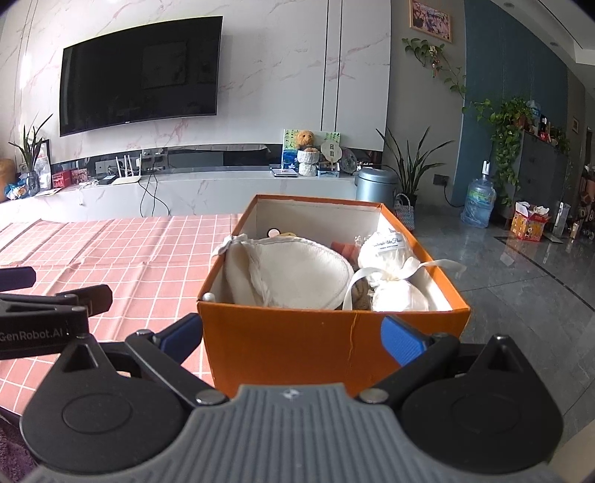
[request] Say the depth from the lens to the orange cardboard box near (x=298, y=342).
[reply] ~0.19 m
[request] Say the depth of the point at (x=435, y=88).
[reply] ~1.74 m
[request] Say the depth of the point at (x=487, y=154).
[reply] ~2.01 m
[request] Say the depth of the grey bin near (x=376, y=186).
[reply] ~1.52 m
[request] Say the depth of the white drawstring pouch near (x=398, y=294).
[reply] ~0.25 m
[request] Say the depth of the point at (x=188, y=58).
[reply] ~1.33 m
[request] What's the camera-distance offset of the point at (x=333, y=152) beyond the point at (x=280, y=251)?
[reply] ~1.45 m
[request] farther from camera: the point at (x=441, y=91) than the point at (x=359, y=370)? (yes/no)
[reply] yes
